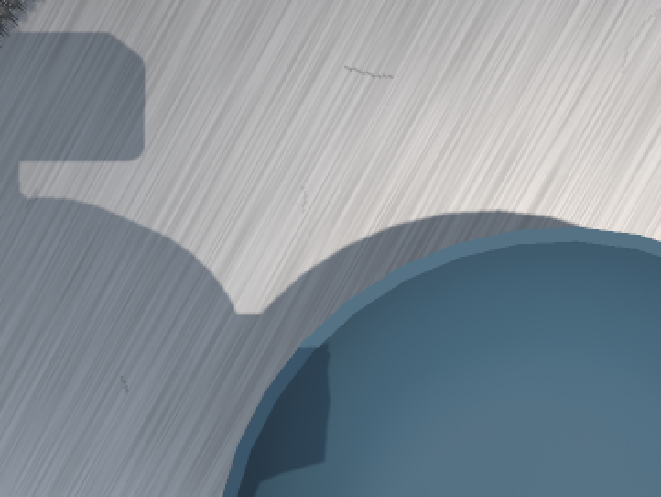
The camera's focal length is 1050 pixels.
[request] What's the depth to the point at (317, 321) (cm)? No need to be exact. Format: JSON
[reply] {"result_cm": 26}
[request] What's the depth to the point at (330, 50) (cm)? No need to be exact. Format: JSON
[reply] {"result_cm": 26}
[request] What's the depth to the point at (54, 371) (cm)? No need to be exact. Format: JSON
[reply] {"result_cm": 26}
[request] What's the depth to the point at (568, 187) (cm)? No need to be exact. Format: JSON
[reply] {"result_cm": 26}
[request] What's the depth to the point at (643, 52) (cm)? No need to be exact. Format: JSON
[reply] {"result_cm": 26}
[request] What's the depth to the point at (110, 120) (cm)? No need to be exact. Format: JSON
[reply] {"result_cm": 26}
